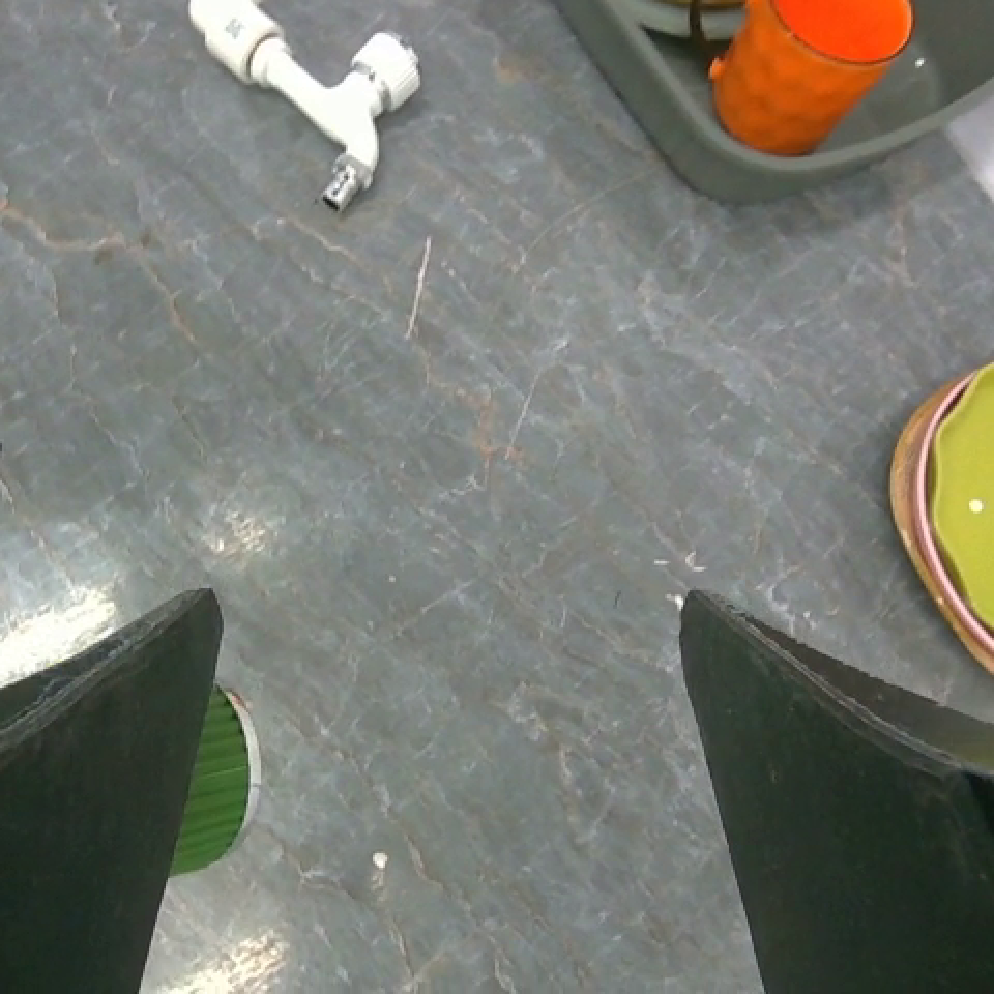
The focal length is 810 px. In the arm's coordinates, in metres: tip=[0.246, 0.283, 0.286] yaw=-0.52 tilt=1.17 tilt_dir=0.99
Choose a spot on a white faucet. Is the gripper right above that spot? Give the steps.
White faucet: pixel (245, 40)
Spot straight below the gripper: (382, 702)
Gap right in the picture ≈ -0.088 m
Gap up in the picture ≈ 0.365 m
Picture right, in the arm's axes = (cos(yaw), sin(yaw)) = (cos(-0.52), sin(-0.52)) = (0.868, -0.497)
Picture up, in the arm's axes = (-sin(yaw), cos(yaw)) = (0.497, 0.868)
Move = gap right * picture right + gap up * picture up = -0.088 * (0.868, -0.497) + 0.365 * (0.497, 0.868) = (0.105, 0.361) m
New position = tip + move = (0.246, 0.283) + (0.105, 0.361) = (0.351, 0.644) m
Distance to move = sqrt(0.105^2 + 0.361^2) = 0.376 m
Lined up (within 0.02 m)? 0.376 >= 0.02, so no
